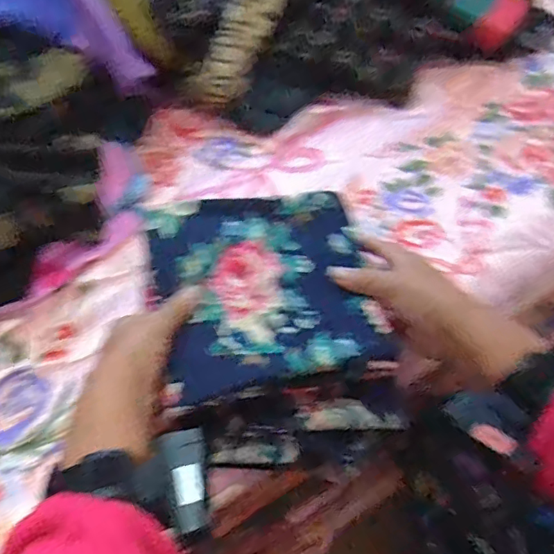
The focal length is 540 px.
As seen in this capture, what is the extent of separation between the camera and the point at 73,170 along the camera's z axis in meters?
0.584

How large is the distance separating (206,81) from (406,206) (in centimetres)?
29.4

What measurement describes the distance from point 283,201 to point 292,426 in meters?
0.222

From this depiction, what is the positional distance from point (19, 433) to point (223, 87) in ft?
1.488

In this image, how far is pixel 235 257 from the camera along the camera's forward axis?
500 mm

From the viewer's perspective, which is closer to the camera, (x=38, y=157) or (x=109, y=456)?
(x=109, y=456)

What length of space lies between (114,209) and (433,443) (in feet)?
1.409

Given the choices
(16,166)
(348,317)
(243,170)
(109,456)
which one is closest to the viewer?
(109,456)

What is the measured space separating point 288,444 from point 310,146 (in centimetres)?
37.4

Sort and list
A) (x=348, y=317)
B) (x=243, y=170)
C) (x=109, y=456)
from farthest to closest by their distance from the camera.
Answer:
1. (x=243, y=170)
2. (x=348, y=317)
3. (x=109, y=456)

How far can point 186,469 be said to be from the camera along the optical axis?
13.52 inches

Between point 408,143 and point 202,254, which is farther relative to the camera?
point 408,143

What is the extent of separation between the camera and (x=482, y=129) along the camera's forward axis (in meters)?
0.682

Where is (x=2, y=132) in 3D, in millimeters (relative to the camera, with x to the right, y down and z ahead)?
(-266, -140, 522)

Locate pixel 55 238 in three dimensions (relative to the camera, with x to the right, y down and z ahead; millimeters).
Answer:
(-237, -41, 575)

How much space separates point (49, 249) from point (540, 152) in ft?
1.891

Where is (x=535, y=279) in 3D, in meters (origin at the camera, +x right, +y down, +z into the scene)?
(0.269, 0.002, 0.573)

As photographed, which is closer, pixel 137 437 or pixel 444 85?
pixel 137 437

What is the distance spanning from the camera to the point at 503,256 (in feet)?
1.868

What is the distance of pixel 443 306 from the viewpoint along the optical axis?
1.461 ft

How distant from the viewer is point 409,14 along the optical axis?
0.740 m

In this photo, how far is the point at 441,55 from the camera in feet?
2.426

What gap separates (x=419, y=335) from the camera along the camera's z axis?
0.455m
